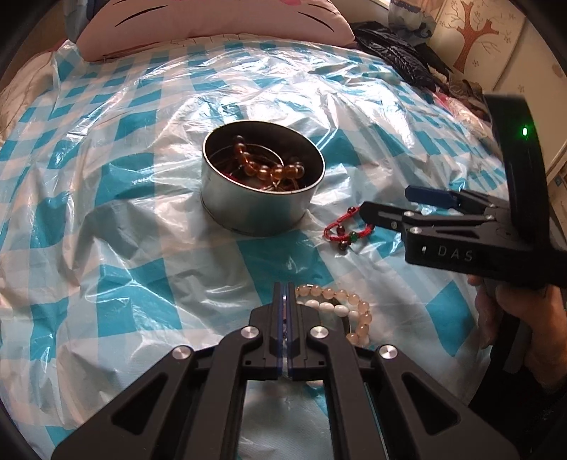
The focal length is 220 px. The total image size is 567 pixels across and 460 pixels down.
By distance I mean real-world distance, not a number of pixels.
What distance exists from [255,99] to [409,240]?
0.283 meters

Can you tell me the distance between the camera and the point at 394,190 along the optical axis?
226 mm

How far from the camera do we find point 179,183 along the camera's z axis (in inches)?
6.47

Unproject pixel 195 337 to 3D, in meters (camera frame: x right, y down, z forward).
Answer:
(-0.053, 0.060, 0.113)

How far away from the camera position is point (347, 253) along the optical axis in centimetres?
16.9

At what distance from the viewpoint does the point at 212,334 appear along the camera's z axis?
0.118 meters

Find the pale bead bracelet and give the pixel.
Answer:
[340, 304]

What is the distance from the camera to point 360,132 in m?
0.251

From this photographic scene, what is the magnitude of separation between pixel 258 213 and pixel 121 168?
136 mm

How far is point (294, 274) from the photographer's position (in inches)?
6.07

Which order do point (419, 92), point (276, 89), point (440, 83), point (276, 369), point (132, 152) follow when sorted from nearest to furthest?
point (276, 369), point (132, 152), point (276, 89), point (419, 92), point (440, 83)

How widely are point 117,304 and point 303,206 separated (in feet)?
0.493

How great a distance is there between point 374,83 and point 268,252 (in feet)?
1.763

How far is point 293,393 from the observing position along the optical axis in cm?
9.9

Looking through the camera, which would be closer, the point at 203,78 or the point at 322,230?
the point at 322,230

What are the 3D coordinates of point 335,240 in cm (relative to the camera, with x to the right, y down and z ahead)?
(4.1, 0.2, 17.5)

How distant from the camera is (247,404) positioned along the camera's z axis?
0.290 ft

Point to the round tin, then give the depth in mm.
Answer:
(262, 209), 144 mm

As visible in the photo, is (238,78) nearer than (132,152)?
No
